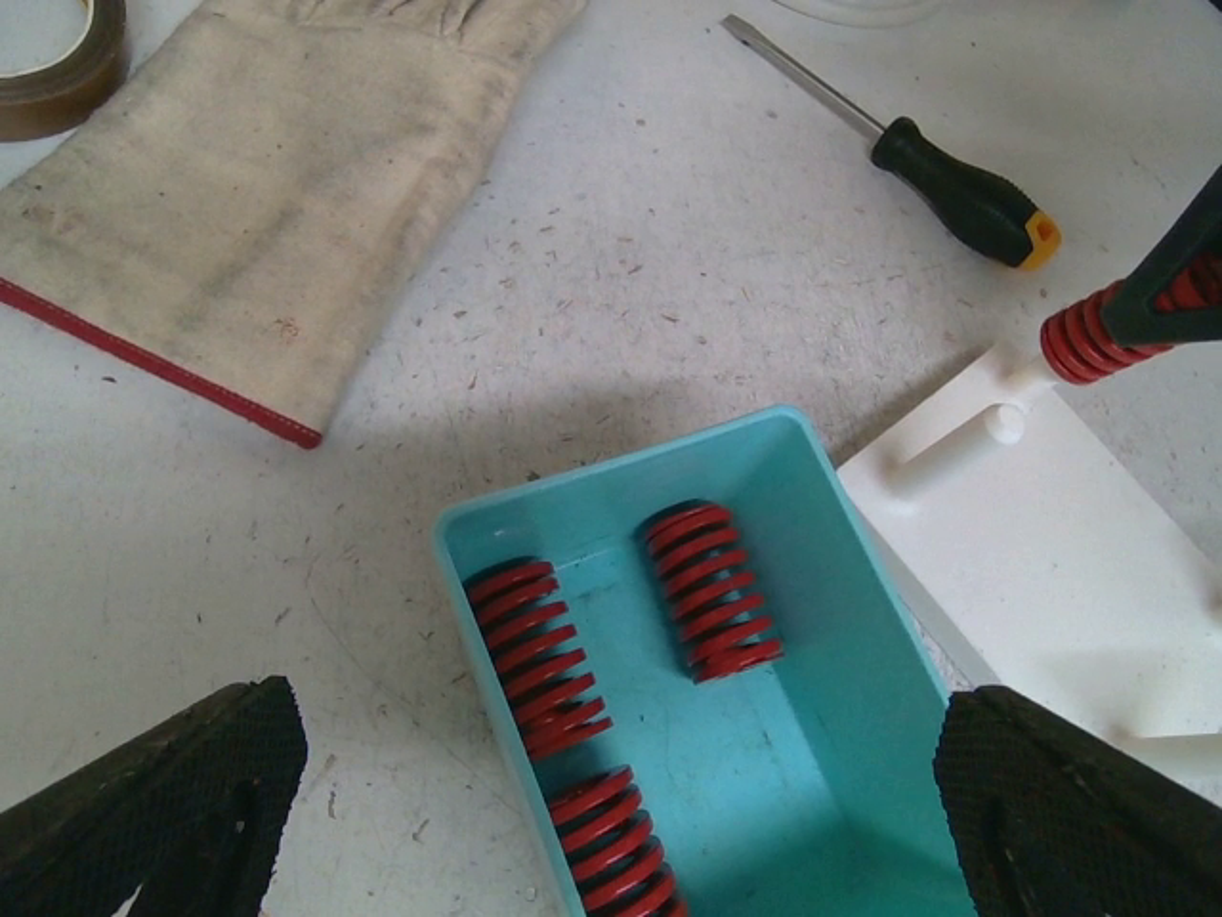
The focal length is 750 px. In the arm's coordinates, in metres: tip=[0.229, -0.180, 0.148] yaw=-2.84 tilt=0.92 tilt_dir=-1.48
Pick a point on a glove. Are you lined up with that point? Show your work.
Glove: pixel (231, 224)
Where the gripper would land if lowered straight down: (541, 766)
Gap right in the picture ≈ -0.110 m
Gap up in the picture ≈ 0.176 m
Picture right, in the arm's axes = (cos(yaw), sin(yaw)) = (cos(-2.84), sin(-2.84)) = (-0.955, -0.297)
Picture up, in the arm's axes = (-sin(yaw), cos(yaw)) = (0.297, -0.955)
Move = gap right · picture right + gap up · picture up = -0.110 · (-0.955, -0.297) + 0.176 · (0.297, -0.955) = (0.157, -0.135) m
Target = tip + move = (0.229, -0.180) + (0.157, -0.135) = (0.386, -0.315) m
Distance to move = √(0.157² + (-0.135)²) = 0.207 m
Lined up (within 0.02 m)? 0.207 ≥ 0.02, so no
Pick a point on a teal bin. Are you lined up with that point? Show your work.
Teal bin: pixel (787, 772)
Where the gripper would land if lowered straight down: (541, 766)
Gap right in the picture ≈ 0.089 m
Gap up in the picture ≈ 0.004 m
Picture right, in the arm's axes = (cos(yaw), sin(yaw)) = (cos(-2.84), sin(-2.84)) = (-0.955, -0.297)
Picture up, in the arm's axes = (-sin(yaw), cos(yaw)) = (0.297, -0.955)
Move = gap right · picture right + gap up · picture up = 0.089 · (-0.955, -0.297) + 0.004 · (0.297, -0.955) = (-0.084, -0.030) m
Target = tip + move = (0.229, -0.180) + (-0.084, -0.030) = (0.145, -0.210) m
Distance to move = √((-0.084)² + (-0.030)²) = 0.089 m
Lined up (within 0.02 m)? 0.089 ≥ 0.02, so no
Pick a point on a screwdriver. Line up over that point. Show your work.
Screwdriver: pixel (978, 205)
Where the gripper would land if lowered straight down: (541, 766)
Gap right in the picture ≈ 0.199 m
Gap up in the picture ≈ 0.248 m
Picture right, in the arm's axes = (cos(yaw), sin(yaw)) = (cos(-2.84), sin(-2.84)) = (-0.955, -0.297)
Picture up, in the arm's axes = (-sin(yaw), cos(yaw)) = (0.297, -0.955)
Move = gap right · picture right + gap up · picture up = 0.199 · (-0.955, -0.297) + 0.248 · (0.297, -0.955) = (-0.116, -0.296) m
Target = tip + move = (0.229, -0.180) + (-0.116, -0.296) = (0.113, -0.476) m
Distance to move = √((-0.116)² + (-0.296)²) = 0.318 m
Lined up before the move (within 0.02 m)? 0.318 ≥ 0.02, so no
